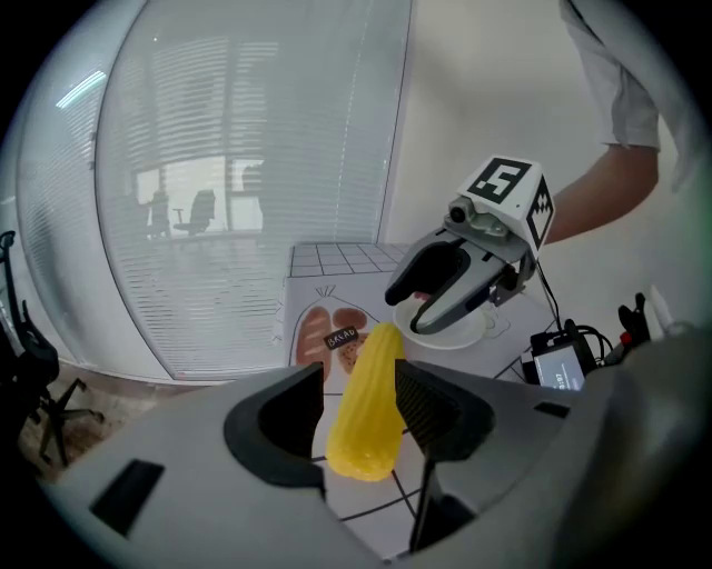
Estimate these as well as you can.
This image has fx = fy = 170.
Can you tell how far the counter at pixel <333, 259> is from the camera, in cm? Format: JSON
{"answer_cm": 43.7}
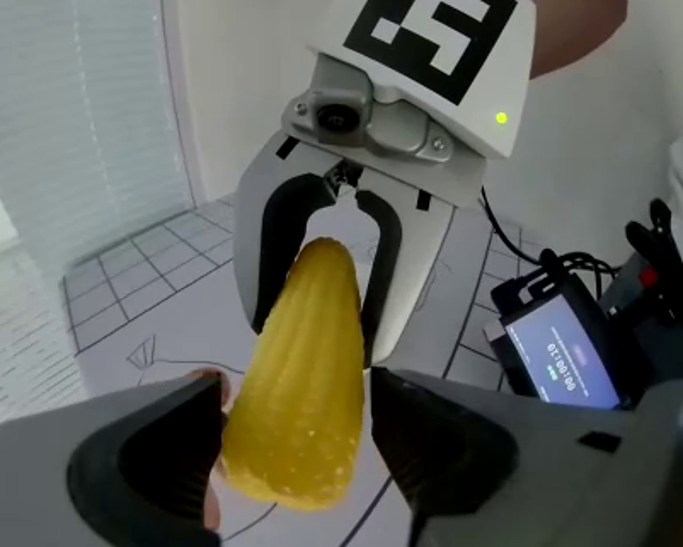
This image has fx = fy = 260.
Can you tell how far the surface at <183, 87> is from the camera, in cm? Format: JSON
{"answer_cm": 35.5}
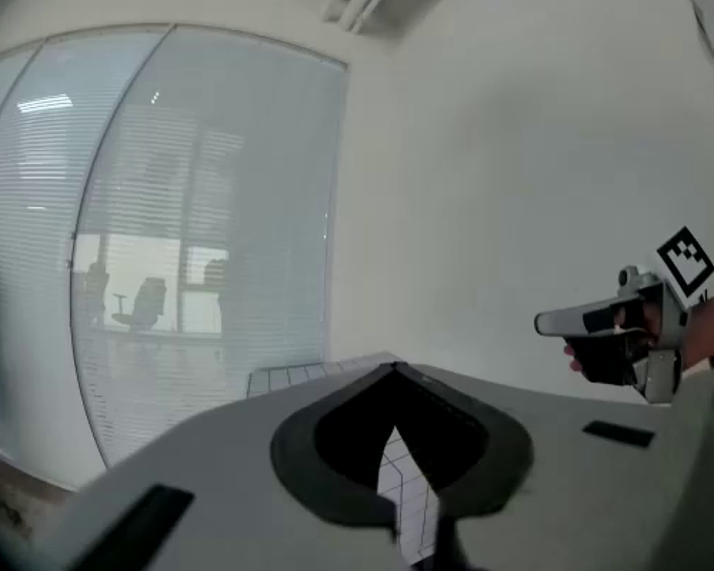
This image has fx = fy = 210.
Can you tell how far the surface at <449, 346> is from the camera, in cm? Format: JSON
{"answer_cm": 69.5}
